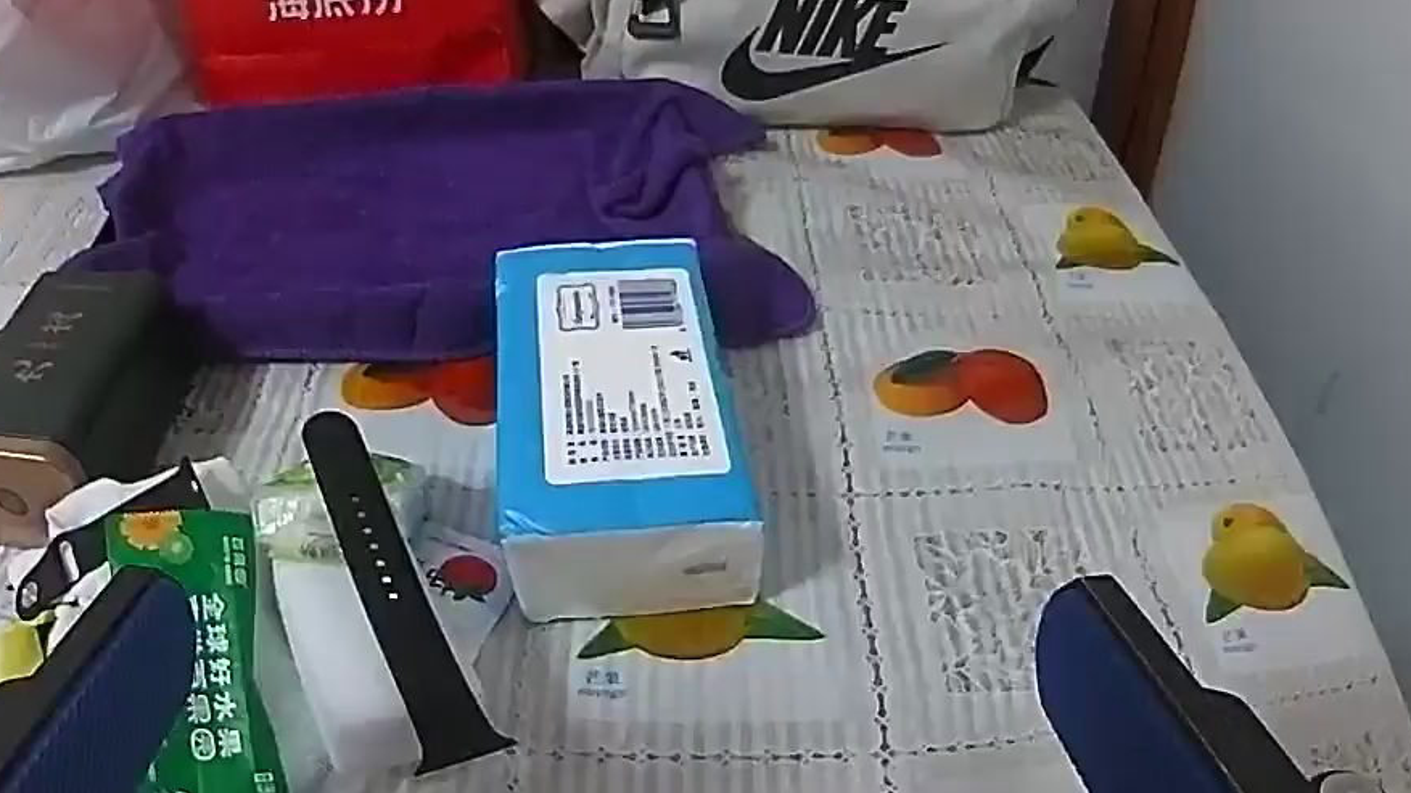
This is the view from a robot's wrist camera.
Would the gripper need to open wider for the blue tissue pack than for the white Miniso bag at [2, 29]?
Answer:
No.
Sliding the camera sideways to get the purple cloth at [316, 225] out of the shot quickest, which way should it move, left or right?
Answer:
Right.
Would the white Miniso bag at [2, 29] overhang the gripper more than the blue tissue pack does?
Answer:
Yes.
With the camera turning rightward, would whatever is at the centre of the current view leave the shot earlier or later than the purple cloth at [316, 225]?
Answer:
Later.
